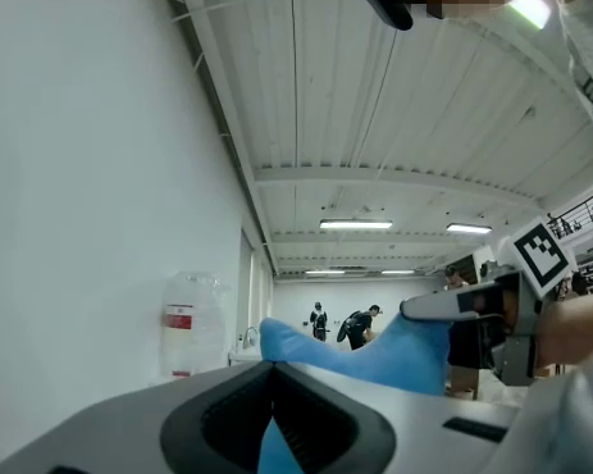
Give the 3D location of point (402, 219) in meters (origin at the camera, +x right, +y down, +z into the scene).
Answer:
(2.067, -0.377, 3.636)

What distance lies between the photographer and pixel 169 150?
2.775 ft

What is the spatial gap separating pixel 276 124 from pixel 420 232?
12.838 feet

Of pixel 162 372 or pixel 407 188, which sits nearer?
pixel 162 372

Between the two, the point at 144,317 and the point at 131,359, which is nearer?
the point at 131,359

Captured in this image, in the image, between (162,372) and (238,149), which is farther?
(238,149)

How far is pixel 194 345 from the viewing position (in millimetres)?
639

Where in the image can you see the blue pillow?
(363,356)

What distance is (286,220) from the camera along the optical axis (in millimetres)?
3615

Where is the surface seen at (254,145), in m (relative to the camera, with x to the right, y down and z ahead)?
(-0.436, -1.009, 2.022)

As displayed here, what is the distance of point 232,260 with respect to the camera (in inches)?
74.15

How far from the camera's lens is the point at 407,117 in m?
1.716

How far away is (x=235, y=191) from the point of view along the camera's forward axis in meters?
2.135

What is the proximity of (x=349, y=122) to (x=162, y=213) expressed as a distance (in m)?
1.852

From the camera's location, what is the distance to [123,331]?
45.8 cm

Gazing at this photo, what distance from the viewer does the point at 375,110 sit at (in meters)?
1.689

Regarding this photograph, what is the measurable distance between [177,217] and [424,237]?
15.936 ft

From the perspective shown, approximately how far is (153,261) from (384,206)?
3374 millimetres
